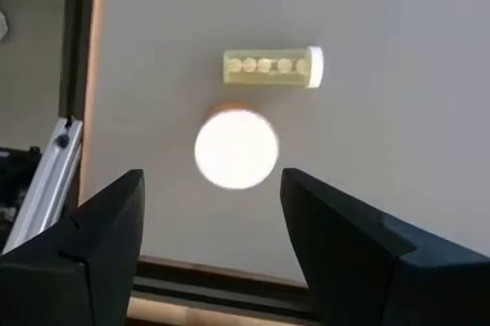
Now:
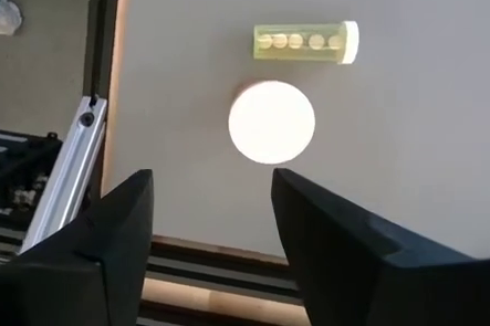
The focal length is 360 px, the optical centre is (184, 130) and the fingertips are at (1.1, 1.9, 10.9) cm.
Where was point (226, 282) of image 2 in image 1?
[202, 299]
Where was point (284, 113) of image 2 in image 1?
[248, 141]
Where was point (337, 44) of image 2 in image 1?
[304, 69]
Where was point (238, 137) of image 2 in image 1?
[204, 164]
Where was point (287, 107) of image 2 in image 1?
[250, 136]
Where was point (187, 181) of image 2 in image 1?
[161, 202]
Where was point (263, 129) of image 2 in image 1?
[229, 157]
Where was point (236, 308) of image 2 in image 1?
[213, 324]
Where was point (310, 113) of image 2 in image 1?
[273, 141]
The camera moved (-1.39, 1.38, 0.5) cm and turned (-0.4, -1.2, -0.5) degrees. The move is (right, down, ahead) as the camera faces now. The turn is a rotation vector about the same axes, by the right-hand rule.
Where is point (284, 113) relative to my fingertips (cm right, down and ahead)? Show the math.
Same point in image 1: (248, 141)
Lens distortion: small
Corrected for the turn = (248, 141) rotated by (0.4, 1.2, 0.5) degrees = (256, 139)
Shift in x = 256 - 284 = -28 px
Pixels from centre = 256 - 184 = 72 px
Depth = (focal length * move right - pixels from centre * move ahead) / shift = (360 * (-1.39) - 72 * 0.5) / (-28) = (-500.4 - 36) / (-28) = -536.4 / (-28) = 19.2 cm
Right of the camera = (x - centre x) * depth / focal length = (284 - 184) * 19.2 / 360 = 5.3 cm
Down from the camera = (y - centre y) * depth / focal length = (113 - 130) * 19.2 / 360 = -0.9 cm
Offset = (right, down, depth) - fingertips = (5.3, -0.9, 19.2) - (1.1, 1.9, 10.9) = (4.2, -2.8, 8.3) cm
Between the fingers? no
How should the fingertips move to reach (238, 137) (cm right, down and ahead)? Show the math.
Same point in image 1: (204, 164)
Lens distortion: small
Corrected for the turn = (204, 164) rotated by (0.4, 1.2, 0.5) degrees = (211, 162)
Shift in x = 211 - 238 = -27 px
Pixels from centre = 211 - 184 = 27 px
Depth = (focal length * move right - pixels from centre * move ahead) / shift = (360 * (-1.39) - 27 * 0.5) / (-27) = (-500.4 - 13.5) / (-27) = -513.9 / (-27) = 19.0 cm
Right of the camera = (x - centre x) * depth / focal length = (238 - 184) * 19.0 / 360 = 2.9 cm
Down from the camera = (y - centre y) * depth / focal length = (137 - 130) * 19.0 / 360 = 0.4 cm
Offset = (right, down, depth) - fingertips = (2.9, 0.4, 19.0) - (1.1, 1.9, 10.9) = (1.8, -1.5, 8.1) cm
Between the fingers? no
